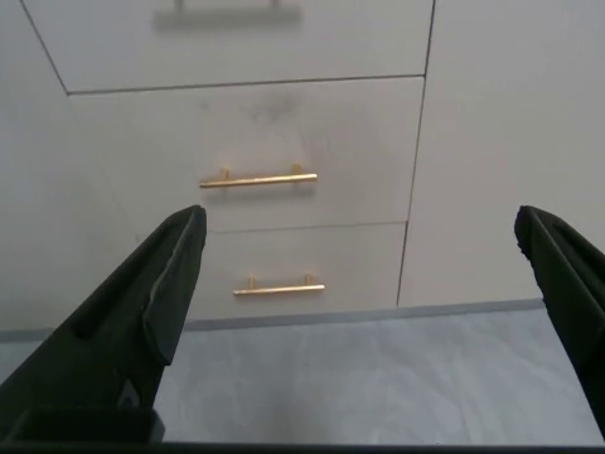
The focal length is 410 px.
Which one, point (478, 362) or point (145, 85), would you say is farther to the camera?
point (478, 362)

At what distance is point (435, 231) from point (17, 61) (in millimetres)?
550

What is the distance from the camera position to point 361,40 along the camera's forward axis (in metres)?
0.419

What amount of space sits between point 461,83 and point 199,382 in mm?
625

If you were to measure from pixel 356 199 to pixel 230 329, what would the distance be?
37.5 cm

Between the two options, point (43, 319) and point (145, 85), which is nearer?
point (145, 85)

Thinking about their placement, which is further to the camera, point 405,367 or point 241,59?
point 405,367

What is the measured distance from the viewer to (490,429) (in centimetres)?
66.0

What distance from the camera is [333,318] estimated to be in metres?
0.772

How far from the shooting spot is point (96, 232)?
0.592 m

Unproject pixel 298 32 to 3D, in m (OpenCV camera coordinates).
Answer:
(-0.004, -0.195, 0.412)

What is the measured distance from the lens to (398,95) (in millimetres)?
460

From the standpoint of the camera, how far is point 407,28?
41.1cm

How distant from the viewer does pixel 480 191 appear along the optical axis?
56.4 cm

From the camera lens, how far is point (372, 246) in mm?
637

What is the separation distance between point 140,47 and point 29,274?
41.9 centimetres

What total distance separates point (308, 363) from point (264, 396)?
0.092 m

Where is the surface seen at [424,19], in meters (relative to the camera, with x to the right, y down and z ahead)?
(0.123, -0.210, 0.405)

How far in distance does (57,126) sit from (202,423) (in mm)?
496

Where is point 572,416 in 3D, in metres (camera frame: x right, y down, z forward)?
(0.466, 0.328, 0.670)

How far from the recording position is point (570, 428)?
661 millimetres
